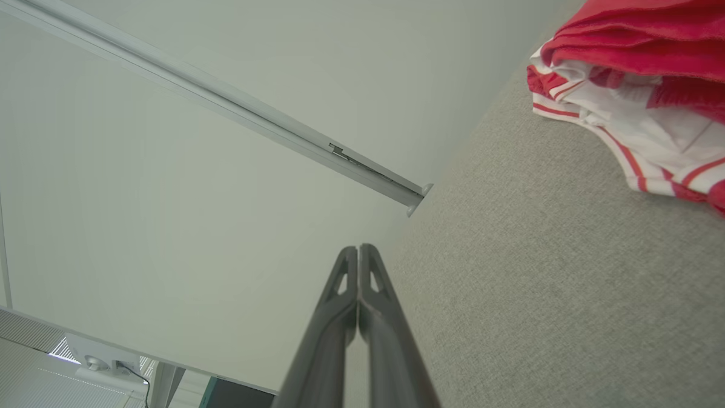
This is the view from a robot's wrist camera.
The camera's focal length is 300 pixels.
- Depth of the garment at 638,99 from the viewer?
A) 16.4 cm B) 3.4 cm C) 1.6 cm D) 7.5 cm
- A) 16.4 cm
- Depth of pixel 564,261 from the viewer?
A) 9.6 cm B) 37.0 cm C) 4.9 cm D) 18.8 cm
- D) 18.8 cm
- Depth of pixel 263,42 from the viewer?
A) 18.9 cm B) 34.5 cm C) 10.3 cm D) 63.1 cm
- D) 63.1 cm
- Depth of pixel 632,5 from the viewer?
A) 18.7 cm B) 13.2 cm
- B) 13.2 cm
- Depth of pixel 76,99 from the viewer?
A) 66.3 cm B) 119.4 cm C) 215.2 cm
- A) 66.3 cm
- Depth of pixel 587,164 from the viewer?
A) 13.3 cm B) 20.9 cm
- B) 20.9 cm
